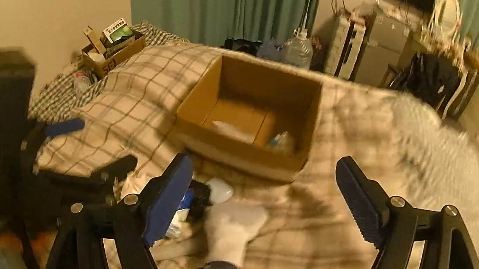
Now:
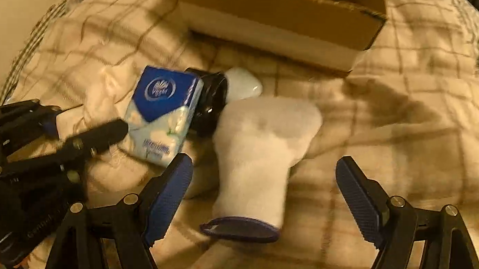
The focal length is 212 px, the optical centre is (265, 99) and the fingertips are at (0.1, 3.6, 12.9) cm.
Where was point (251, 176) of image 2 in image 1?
[225, 244]
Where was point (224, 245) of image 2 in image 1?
out of view
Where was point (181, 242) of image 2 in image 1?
out of view
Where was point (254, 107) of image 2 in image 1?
[227, 209]
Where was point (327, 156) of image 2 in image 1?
[268, 235]
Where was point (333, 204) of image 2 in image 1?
[268, 259]
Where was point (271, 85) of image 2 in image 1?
[239, 190]
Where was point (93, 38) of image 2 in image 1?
[115, 142]
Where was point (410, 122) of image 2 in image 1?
[320, 216]
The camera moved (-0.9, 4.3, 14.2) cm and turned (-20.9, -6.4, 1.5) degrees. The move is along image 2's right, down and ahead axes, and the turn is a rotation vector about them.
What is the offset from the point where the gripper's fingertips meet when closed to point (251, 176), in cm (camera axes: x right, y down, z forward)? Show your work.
Same point in image 1: (225, 244)
Lens distortion: too large to triangulate
Depth ≈ 12.6 cm
Right of the camera ≈ -0.9 cm
Down from the camera ≈ 4.8 cm
Offset = (right, down, depth) − fingertips = (-0.9, 4.8, 12.6) − (0.1, 3.6, 12.9) = (-1.0, 1.2, -0.3) cm
Between the fingers? maybe
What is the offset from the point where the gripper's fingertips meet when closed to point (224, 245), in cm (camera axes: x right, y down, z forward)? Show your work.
Same point in image 1: out of view, so can't triangulate
Depth ≈ 11.2 cm
Right of the camera ≈ -2.7 cm
Down from the camera ≈ 9.5 cm
Offset = (right, down, depth) − fingertips = (-2.7, 9.5, 11.2) − (0.1, 3.6, 12.9) = (-2.8, 5.9, -1.7) cm
Between the fingers? no
